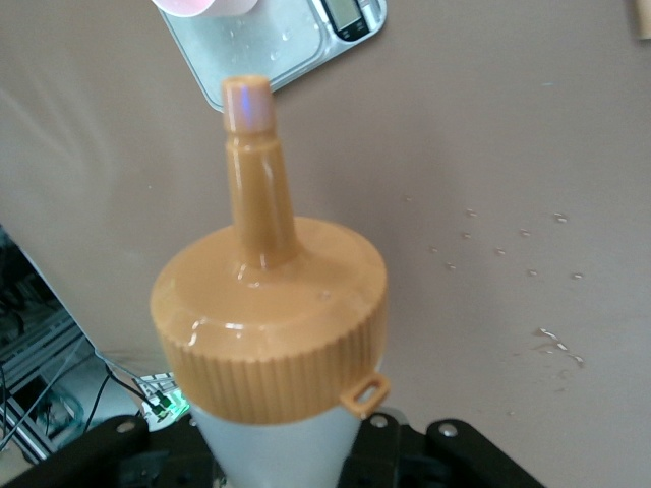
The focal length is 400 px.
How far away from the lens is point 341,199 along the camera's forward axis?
46.0cm

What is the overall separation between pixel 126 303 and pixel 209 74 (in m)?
0.435

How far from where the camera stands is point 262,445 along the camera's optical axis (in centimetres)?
8.4

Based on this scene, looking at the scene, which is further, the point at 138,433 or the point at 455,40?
the point at 455,40

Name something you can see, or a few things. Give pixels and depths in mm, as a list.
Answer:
- scale [295,41]: 363 mm
- sauce bottle [270,325]: 78 mm

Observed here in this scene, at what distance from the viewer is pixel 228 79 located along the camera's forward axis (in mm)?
381

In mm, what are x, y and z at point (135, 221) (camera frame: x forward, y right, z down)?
(570, -280, -36)

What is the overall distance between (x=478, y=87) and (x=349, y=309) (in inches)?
13.72

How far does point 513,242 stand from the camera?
422 mm

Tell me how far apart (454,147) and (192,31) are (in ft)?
0.935

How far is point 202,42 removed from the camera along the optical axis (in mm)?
388

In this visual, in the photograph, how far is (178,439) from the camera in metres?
0.110

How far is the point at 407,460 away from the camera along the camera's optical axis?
0.105m

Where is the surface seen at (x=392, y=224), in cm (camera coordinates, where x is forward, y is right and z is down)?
(45.5, 7.4, -2.5)

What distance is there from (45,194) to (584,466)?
87.1 centimetres

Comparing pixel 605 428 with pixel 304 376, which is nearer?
pixel 304 376

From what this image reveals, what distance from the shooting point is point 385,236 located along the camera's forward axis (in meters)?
0.465

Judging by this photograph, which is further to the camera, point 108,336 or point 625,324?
point 108,336
